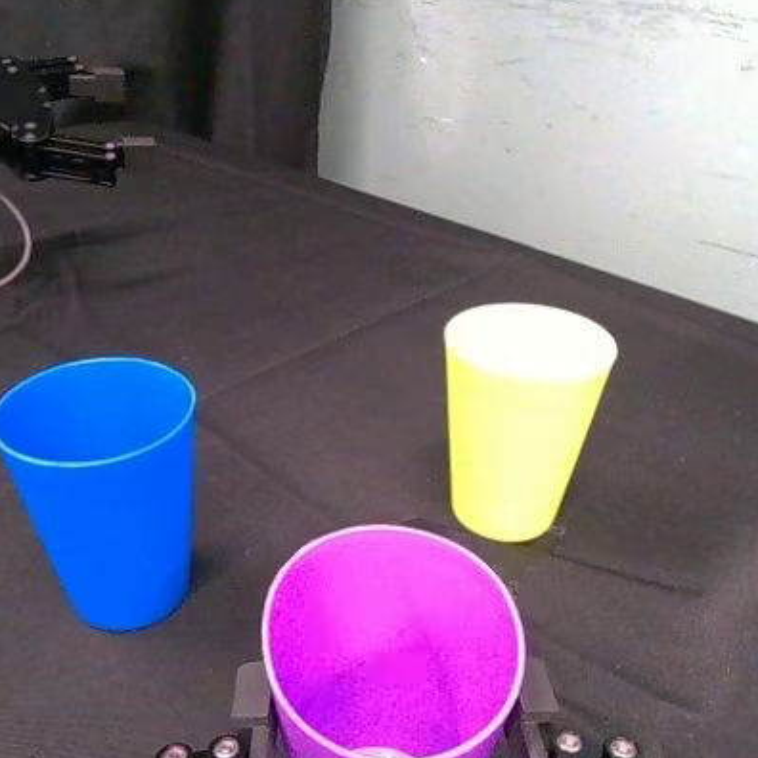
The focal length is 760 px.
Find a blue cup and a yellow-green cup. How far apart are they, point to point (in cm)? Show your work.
Blue cup: at (98, 487), depth: about 22.0 cm
Yellow-green cup: at (523, 420), depth: about 26.8 cm
Gap in the image plane: about 13.7 cm
Depth gap = 26.8 - 22.0 = 4.8 cm
Straight-line distance = sqrt(gap in the image plane^2 + depth gap^2) = sqrt(13.7^2 + 4.8^2) = 14.5 cm
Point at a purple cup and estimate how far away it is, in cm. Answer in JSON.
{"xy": [393, 647], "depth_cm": 19.2}
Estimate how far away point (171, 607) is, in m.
0.273
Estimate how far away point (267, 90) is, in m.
0.933
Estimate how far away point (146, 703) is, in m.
0.245
